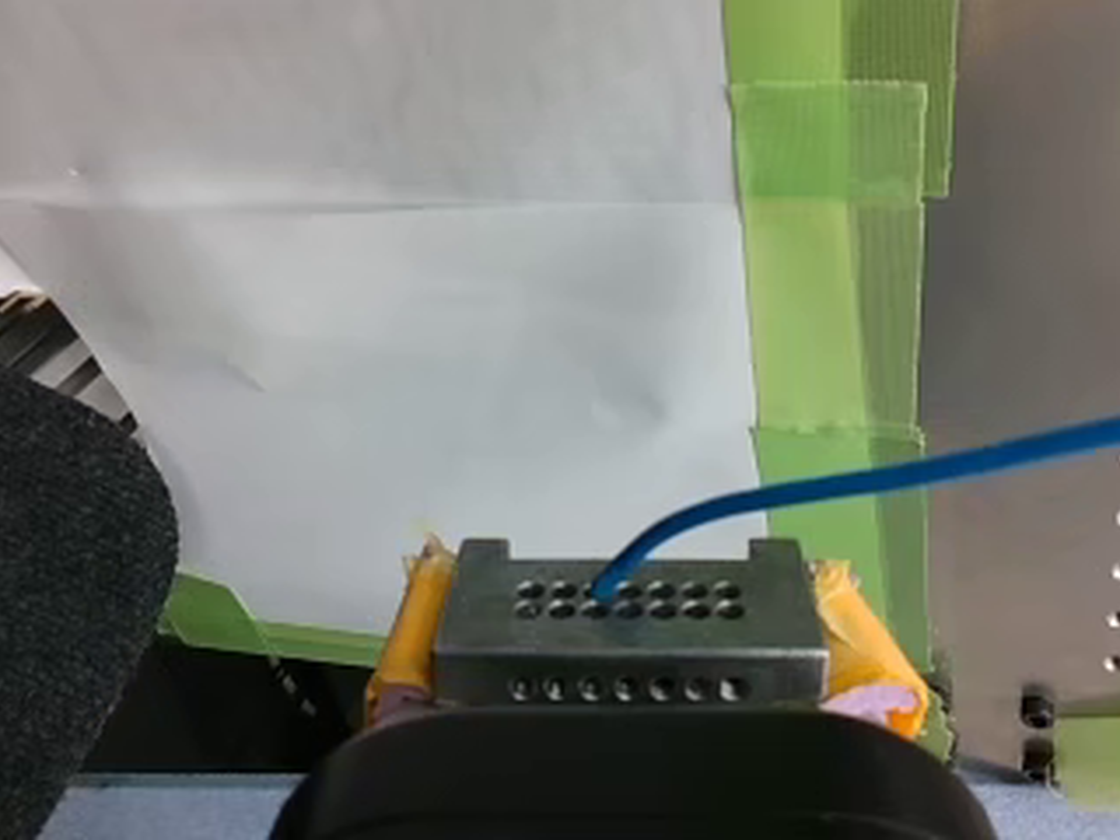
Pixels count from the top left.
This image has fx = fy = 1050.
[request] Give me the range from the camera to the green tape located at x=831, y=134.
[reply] 22 cm
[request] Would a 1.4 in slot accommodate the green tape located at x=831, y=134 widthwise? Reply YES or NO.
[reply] YES
